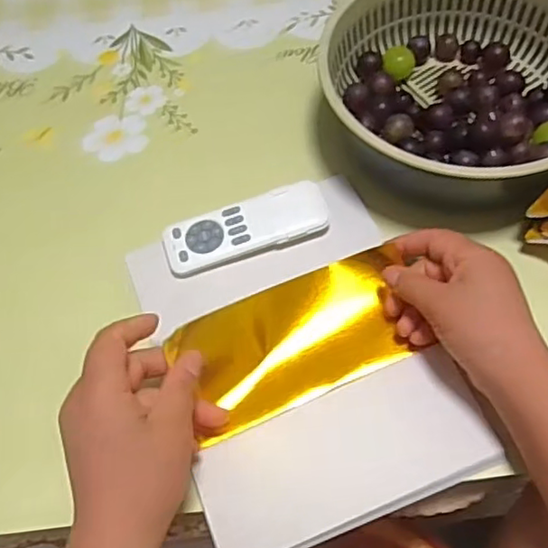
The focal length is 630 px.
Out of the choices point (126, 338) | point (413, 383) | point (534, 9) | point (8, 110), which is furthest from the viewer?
point (8, 110)

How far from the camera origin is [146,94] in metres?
0.586

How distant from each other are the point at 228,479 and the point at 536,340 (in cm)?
21.0

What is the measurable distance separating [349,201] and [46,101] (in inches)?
12.20

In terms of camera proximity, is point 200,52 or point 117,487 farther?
point 200,52

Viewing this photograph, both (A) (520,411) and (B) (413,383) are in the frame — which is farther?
(B) (413,383)

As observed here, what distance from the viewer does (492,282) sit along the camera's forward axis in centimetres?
38.1

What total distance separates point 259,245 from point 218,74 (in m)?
0.206

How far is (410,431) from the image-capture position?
1.360 feet

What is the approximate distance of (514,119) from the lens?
0.476 metres

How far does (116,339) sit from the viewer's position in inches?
14.67

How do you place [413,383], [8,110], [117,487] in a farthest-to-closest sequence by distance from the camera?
[8,110]
[413,383]
[117,487]

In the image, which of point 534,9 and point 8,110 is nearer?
point 534,9

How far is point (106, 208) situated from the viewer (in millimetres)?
538

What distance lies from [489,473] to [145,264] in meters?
0.284

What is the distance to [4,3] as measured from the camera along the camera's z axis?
665 millimetres

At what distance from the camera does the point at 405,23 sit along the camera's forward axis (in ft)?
1.839

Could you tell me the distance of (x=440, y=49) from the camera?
0.564 m

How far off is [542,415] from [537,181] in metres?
0.196

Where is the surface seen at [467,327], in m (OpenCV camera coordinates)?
(0.115, 0.032, 0.370)

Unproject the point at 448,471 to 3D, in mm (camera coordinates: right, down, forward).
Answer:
(112, 127, 403)

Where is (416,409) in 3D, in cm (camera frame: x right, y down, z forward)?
(9.6, 9.0, 41.8)

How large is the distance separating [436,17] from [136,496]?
471 millimetres
